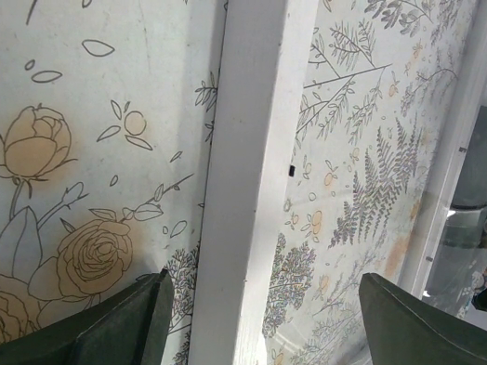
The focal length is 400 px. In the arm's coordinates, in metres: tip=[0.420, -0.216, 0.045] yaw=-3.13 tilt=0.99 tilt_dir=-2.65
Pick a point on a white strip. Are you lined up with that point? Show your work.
White strip: pixel (269, 25)
Spot straight below the gripper: (246, 269)
Error right in the picture ≈ 0.018 m
Error up in the picture ≈ 0.085 m
Picture right, in the arm's axes = (cos(yaw), sin(yaw)) = (cos(-3.13), sin(-3.13)) = (-1.000, -0.012)
Picture up, in the arm's axes = (-sin(yaw), cos(yaw)) = (0.012, -1.000)
Move = error right × picture right + error up × picture up = 0.018 × (-1.000, -0.012) + 0.085 × (0.012, -1.000) = (-0.017, -0.085) m
Target = tip + move = (0.420, -0.216) + (-0.017, -0.085) = (0.403, -0.301) m
Distance to move = √((-0.017)² + (-0.085)²) = 0.087 m
Lined up (within 0.02 m)? 0.087 ≥ 0.02, so no
